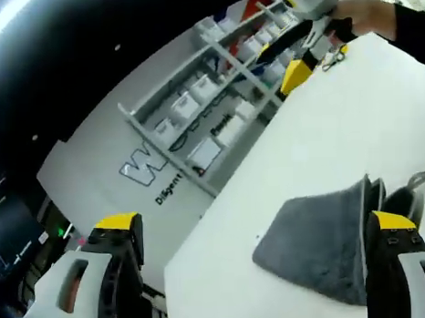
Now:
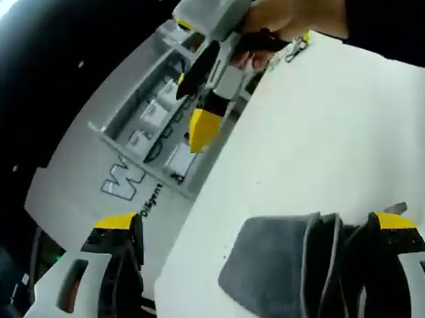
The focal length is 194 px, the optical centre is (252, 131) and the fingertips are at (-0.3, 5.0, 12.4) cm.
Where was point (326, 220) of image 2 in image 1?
[374, 186]
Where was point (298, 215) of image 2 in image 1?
[343, 189]
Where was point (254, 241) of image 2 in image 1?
[296, 218]
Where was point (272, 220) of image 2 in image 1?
[315, 198]
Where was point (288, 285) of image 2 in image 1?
[333, 249]
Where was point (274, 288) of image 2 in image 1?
[317, 255]
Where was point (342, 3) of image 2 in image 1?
[394, 16]
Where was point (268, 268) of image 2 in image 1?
[311, 238]
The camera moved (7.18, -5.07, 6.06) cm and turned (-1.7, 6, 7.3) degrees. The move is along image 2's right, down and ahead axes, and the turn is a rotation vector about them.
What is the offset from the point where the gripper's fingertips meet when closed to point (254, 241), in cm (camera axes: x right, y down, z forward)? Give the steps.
Match in image 1: (296, 218)
Lens distortion: too large to triangulate
Depth by eye ≈ 33.3 cm
Right of the camera ≈ 0.4 cm
Down from the camera ≈ 21.6 cm
Offset = (right, down, depth) - fingertips = (0.4, 21.6, 33.3) - (-0.3, 5.0, 12.4) = (0.7, 16.6, 20.9) cm
Would closing now pinch that exact spot? no
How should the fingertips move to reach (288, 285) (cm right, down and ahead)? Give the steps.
Match in image 1: (333, 249)
Lens distortion: too large to triangulate
Depth by eye ≈ 20.0 cm
Right of the camera ≈ 5.0 cm
Down from the camera ≈ 21.3 cm
Offset = (right, down, depth) - fingertips = (5.0, 21.3, 20.0) - (-0.3, 5.0, 12.4) = (5.3, 16.3, 7.6) cm
Would closing now pinch that exact spot? no
